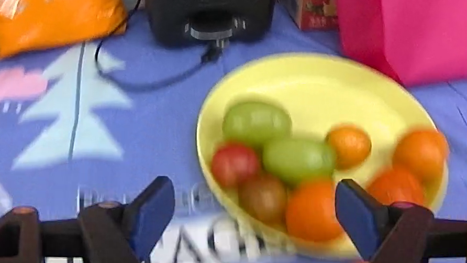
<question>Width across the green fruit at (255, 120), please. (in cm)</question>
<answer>4.5</answer>
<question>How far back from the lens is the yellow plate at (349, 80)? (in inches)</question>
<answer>13.4</answer>
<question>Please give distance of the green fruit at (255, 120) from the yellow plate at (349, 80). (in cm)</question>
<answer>11.8</answer>
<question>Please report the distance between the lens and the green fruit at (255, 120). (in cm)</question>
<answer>26.2</answer>
